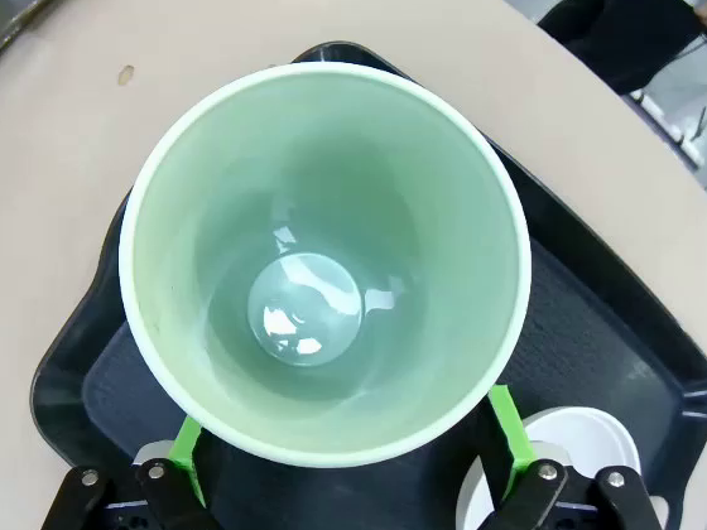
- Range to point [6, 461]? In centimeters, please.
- Roughly 20.7 centimeters from the viewpoint.
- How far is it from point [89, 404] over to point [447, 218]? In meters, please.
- Estimated: 0.221 meters.
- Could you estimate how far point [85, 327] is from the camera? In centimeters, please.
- 21.1 centimeters or so.
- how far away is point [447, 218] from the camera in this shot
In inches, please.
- Close to 4.6 inches.
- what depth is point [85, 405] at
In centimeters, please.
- It's about 21.9 centimeters away.
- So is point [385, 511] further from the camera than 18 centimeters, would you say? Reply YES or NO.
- YES
